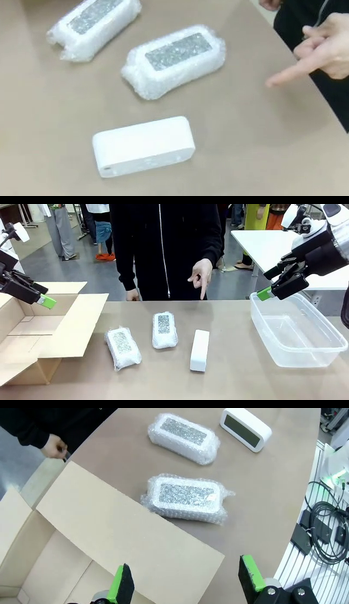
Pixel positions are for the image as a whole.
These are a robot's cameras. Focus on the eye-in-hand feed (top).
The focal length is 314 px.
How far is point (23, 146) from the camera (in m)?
0.461
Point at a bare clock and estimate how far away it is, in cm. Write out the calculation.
Position in the image: (143, 145)
Edge pixels: (95, 156), (191, 137)
Apparent size = sqrt((191 - 95)^2 + (156 - 137)^2) = 98 px
Actual size ≈ 12.9 cm
Depth = focal length * actual size / apparent size = 314 * 12.9 / 98 = 41.3 cm
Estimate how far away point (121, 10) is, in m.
0.514
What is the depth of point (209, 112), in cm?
50.7
